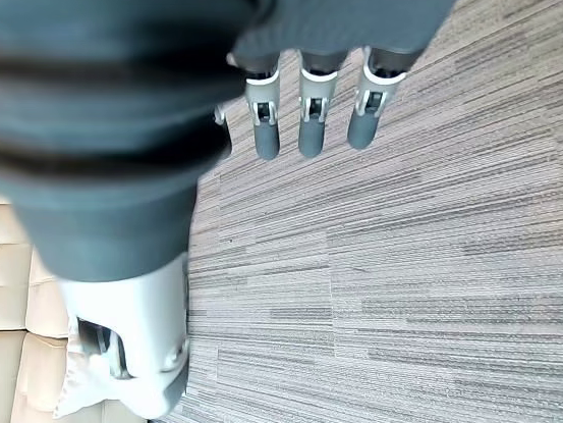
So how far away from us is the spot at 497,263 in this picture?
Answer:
568 millimetres
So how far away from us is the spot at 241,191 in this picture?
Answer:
1001 millimetres
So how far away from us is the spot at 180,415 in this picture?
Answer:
1024 millimetres
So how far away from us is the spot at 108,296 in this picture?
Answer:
64 millimetres
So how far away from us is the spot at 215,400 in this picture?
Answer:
938 millimetres
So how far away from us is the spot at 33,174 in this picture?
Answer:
48 millimetres
